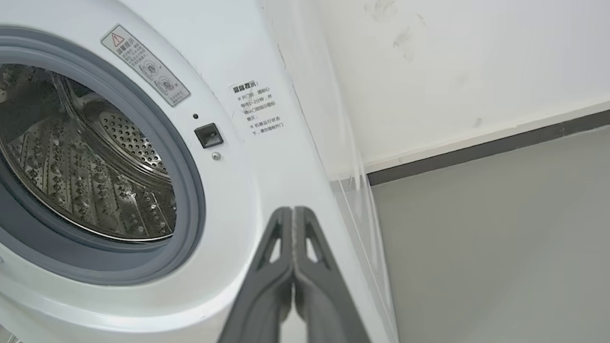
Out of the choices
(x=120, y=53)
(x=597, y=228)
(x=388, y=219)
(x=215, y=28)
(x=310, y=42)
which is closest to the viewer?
(x=215, y=28)

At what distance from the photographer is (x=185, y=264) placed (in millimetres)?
449

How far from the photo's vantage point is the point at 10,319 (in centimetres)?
52.1

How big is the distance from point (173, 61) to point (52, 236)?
382mm

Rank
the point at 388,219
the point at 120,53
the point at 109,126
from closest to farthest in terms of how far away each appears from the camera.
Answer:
the point at 120,53 < the point at 109,126 < the point at 388,219

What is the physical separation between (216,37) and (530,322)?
0.63m

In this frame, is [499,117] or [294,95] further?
[499,117]

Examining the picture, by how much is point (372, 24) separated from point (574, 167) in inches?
22.51

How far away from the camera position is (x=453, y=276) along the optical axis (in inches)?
27.16

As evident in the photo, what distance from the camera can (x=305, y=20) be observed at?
0.51m

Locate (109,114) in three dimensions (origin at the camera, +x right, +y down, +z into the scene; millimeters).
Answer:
(-432, -126, 758)

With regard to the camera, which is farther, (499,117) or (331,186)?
(499,117)

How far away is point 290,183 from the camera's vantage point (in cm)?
34.6

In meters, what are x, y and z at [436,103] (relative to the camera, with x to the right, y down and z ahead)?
(0.332, -0.172, 0.916)

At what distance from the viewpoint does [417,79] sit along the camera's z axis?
894mm

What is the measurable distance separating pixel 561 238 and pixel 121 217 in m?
0.89

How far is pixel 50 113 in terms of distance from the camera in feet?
2.23

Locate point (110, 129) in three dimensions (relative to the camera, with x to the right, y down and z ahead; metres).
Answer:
(-0.442, -0.097, 0.780)

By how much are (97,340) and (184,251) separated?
0.900ft

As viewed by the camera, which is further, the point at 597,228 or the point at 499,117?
the point at 499,117

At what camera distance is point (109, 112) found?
0.76 metres

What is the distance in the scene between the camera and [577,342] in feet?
1.67

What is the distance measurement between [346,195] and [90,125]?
0.64 m
